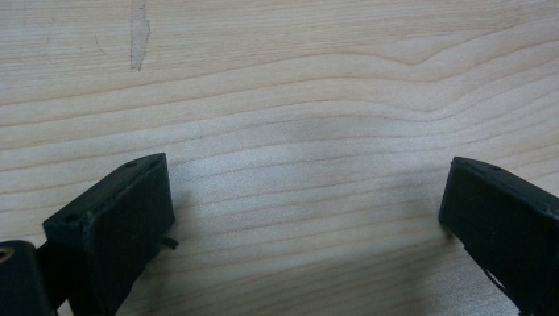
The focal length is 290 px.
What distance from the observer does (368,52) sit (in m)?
0.133

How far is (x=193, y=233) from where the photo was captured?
0.332ft

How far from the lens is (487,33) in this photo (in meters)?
0.138

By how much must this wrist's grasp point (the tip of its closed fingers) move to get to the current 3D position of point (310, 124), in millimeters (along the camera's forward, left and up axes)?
(4, -3, 21)

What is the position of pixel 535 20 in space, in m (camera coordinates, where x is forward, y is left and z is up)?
(0.140, -0.126, 0.068)

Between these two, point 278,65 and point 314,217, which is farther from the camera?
point 278,65

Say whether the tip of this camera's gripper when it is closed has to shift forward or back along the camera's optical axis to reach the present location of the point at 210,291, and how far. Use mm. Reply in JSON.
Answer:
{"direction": "back", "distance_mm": 21}

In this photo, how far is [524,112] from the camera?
0.116 m

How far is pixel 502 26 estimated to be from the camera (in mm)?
139

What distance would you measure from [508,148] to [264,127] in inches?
3.76

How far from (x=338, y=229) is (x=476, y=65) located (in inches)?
3.99

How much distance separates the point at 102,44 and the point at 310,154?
0.362ft

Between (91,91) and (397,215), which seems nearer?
(397,215)

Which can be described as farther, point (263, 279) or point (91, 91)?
point (91, 91)

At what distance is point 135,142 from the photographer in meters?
0.114

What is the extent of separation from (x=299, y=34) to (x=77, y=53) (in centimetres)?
10.4

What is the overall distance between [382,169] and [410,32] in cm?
7.6

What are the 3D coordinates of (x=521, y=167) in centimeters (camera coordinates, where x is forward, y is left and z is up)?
(10.6, -9.0, -0.4)

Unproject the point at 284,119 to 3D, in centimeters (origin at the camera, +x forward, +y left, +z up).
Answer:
(11.8, -0.2, 1.6)

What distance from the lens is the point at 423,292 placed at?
89 mm

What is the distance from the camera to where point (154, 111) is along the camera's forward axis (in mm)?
120

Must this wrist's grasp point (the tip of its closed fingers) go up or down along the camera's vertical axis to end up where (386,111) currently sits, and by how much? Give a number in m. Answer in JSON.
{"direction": "up", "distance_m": 0.027}

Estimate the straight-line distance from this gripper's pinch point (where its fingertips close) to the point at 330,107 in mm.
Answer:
32

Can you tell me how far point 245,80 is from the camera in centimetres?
12.6

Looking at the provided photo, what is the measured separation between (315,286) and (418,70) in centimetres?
10.3
